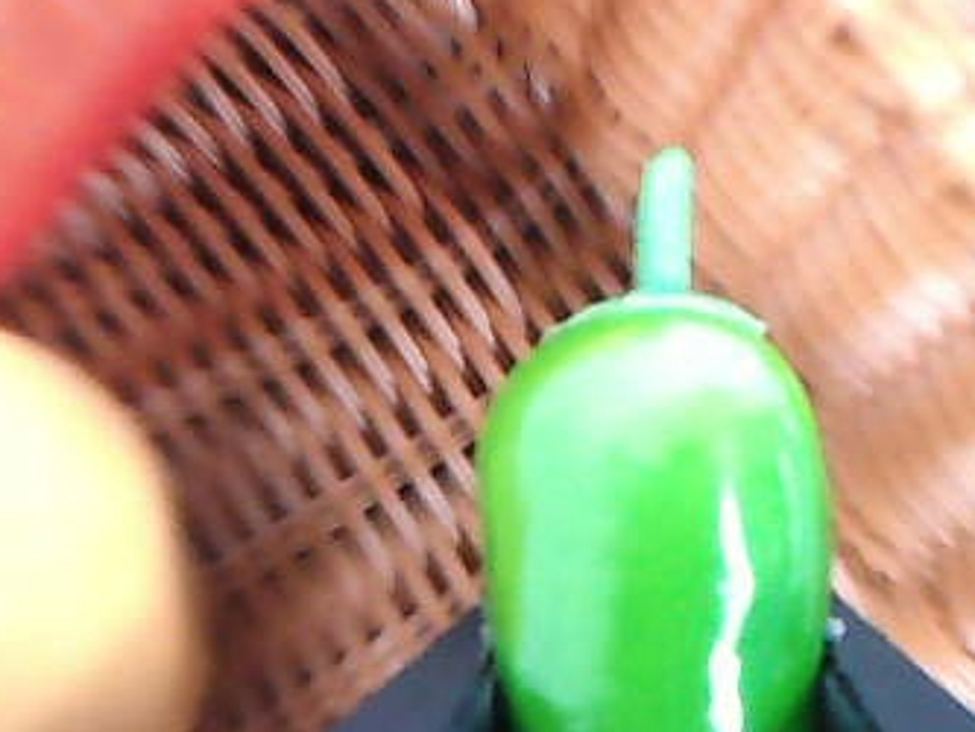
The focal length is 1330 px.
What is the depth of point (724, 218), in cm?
18.7
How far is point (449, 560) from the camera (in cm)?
19.6
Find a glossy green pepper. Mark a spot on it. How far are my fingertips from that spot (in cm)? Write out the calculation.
Where the fingertips would meet: at (659, 629), depth ~ 13.3 cm
Glossy green pepper: at (654, 475), depth ~ 8.8 cm
Forward = object depth - fingertip depth = 8.8 - 13.3 = -4.5 cm
Right of the fingertips ~ 0.0 cm
Down from the fingertips ~ -1.9 cm
Straight-line distance = sqrt(forward**2 + right**2 + down**2) = sqrt((-4.5)**2 + 0.0**2 + (-1.9)**2) = 4.9 cm
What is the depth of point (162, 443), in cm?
19.7
